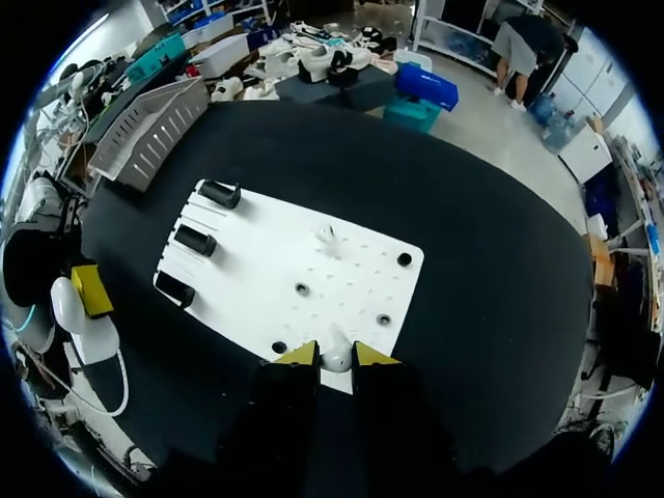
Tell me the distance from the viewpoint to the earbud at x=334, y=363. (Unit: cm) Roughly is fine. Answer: 11
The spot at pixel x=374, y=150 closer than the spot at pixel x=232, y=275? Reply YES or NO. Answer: NO
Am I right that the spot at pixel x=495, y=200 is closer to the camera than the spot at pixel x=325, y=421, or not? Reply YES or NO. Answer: NO
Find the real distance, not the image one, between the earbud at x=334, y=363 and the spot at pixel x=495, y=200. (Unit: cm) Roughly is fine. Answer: 28
